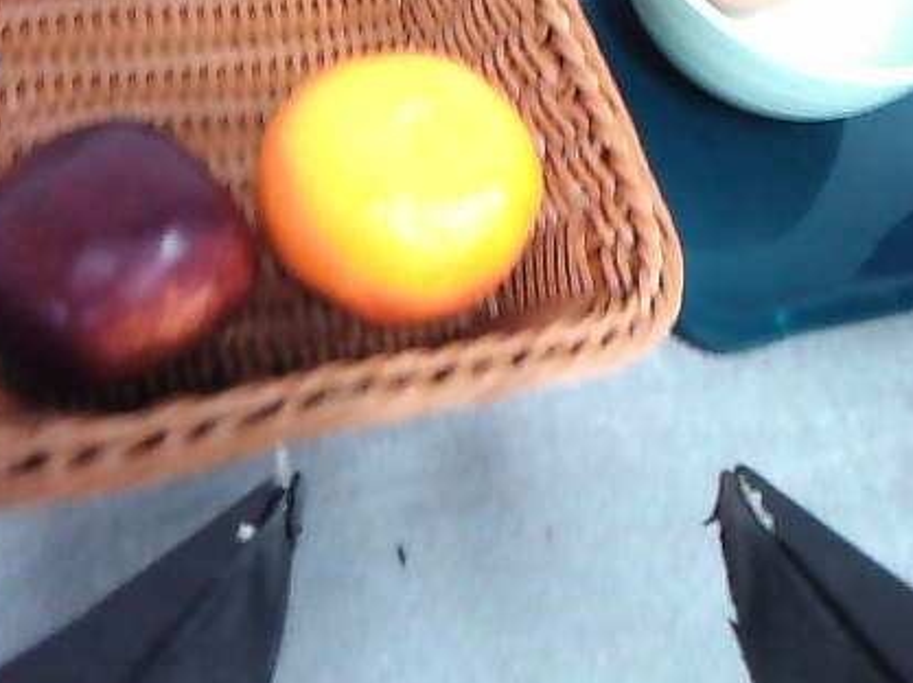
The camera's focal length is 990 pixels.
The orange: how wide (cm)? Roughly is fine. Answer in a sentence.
The orange is approximately 7 cm in width.
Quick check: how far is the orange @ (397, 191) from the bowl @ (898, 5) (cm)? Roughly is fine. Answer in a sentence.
From the orange @ (397, 191) to the bowl @ (898, 5) it is 24 cm.
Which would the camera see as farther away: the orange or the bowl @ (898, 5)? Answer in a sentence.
Of the orange and the bowl @ (898, 5), the one sitting further away is the bowl.
